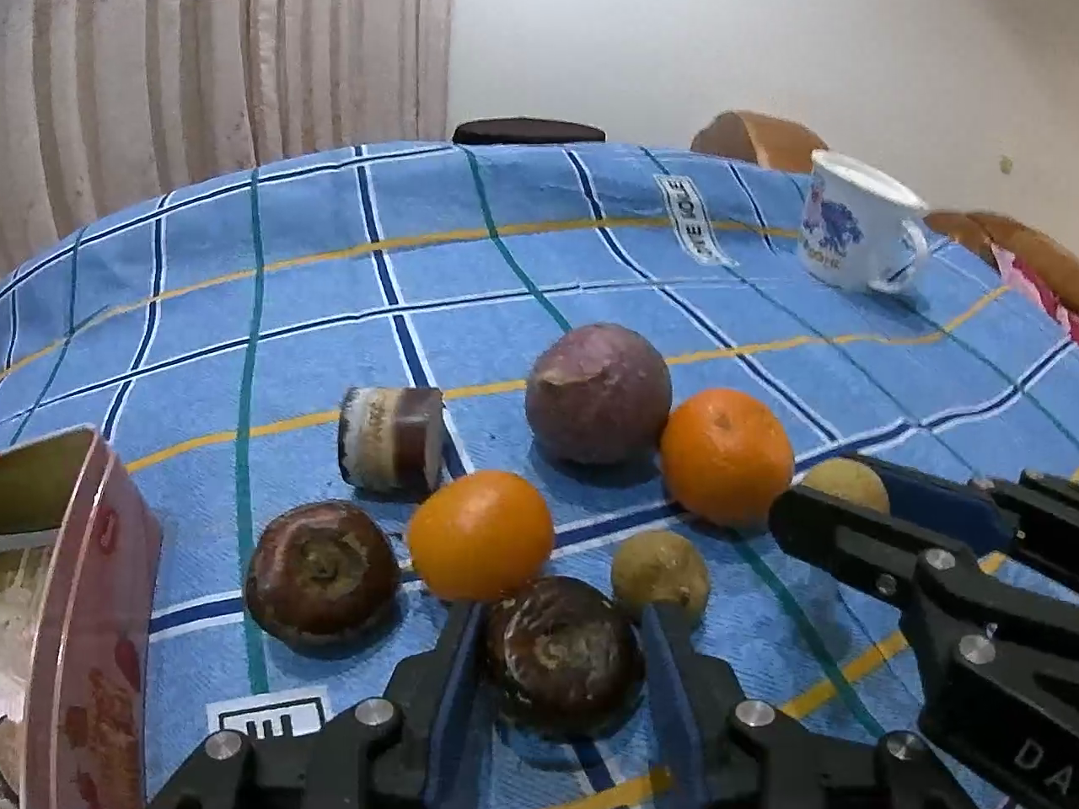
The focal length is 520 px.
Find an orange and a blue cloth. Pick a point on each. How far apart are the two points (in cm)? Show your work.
Orange: at (480, 537), depth ~ 12.8 cm
Blue cloth: at (205, 324), depth ~ 23.4 cm
Gap in the image plane ~ 20.8 cm
Depth gap = 23.4 - 12.8 = 10.6 cm
Distance = sqrt(gap in the image plane**2 + depth gap**2) = sqrt(20.8**2 + 10.6**2) = 23.3 cm
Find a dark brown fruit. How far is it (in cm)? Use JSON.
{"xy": [560, 650], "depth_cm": 10.8}
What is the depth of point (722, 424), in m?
0.153
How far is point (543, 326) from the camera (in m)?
0.247
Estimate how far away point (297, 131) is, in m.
1.134
